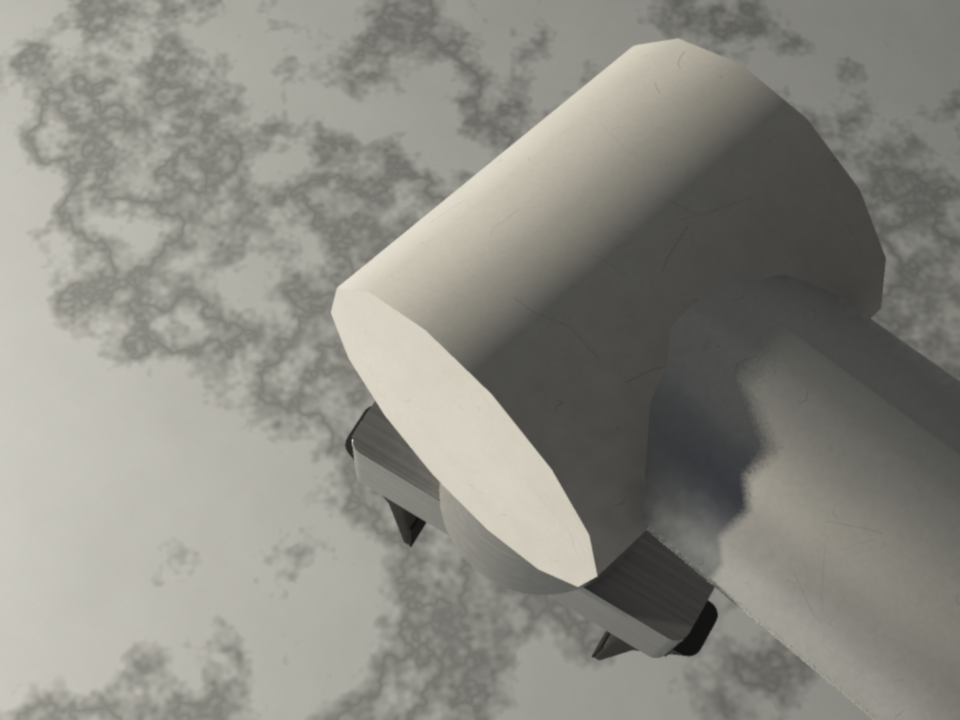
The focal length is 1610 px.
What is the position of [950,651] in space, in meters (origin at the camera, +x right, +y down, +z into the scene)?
(0.059, 0.037, 0.203)

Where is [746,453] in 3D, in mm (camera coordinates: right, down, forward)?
(36, 13, 217)

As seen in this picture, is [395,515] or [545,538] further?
[395,515]

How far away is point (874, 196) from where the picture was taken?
0.808 metres

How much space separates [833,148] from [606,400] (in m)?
0.631

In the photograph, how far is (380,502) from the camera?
0.740 m

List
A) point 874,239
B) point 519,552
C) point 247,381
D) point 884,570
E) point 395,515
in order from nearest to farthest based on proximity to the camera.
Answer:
point 884,570 < point 874,239 < point 519,552 < point 395,515 < point 247,381

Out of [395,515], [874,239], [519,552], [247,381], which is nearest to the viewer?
[874,239]

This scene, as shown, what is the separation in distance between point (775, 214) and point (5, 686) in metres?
0.560

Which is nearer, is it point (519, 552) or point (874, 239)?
point (874, 239)

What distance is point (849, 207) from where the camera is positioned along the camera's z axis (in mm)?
235

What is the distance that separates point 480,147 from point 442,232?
594 mm

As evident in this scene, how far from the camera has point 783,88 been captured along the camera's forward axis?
0.835 m

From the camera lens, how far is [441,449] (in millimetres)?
256

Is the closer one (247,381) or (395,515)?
(395,515)

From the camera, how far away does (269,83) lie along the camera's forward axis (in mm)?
836

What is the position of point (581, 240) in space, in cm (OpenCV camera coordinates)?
(1.4, -1.7, 22.5)

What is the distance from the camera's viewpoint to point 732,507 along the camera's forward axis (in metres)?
0.219

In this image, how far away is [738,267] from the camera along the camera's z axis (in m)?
0.229

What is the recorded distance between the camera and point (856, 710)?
2.296 feet

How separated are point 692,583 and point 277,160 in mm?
495

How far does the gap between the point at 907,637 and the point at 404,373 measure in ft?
0.271
